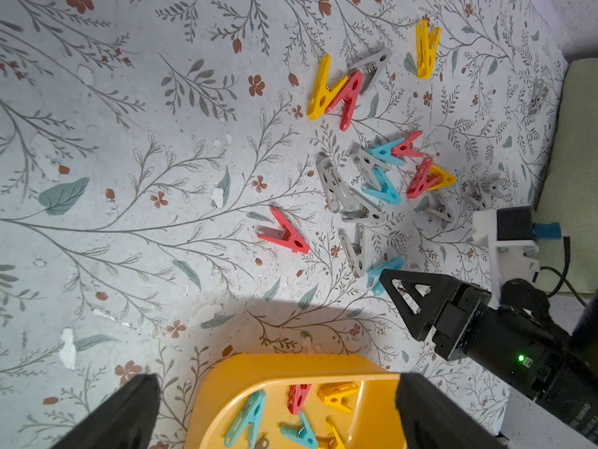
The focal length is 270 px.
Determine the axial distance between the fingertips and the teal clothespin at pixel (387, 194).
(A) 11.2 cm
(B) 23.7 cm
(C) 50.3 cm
(B) 23.7 cm
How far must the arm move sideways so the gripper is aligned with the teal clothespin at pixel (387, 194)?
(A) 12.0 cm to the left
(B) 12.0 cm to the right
(B) 12.0 cm to the right
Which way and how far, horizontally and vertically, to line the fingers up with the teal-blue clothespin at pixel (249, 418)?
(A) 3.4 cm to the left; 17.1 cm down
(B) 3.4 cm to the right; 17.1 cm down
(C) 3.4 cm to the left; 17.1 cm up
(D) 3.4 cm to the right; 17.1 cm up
(A) 3.4 cm to the left; 17.1 cm down
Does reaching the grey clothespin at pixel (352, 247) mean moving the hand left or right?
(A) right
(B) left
(A) right
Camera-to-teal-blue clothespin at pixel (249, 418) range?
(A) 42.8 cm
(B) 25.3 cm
(B) 25.3 cm
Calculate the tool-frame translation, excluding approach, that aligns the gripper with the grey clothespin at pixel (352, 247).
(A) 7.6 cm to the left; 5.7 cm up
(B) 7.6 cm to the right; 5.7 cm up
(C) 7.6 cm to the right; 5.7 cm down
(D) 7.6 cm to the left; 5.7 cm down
(C) 7.6 cm to the right; 5.7 cm down
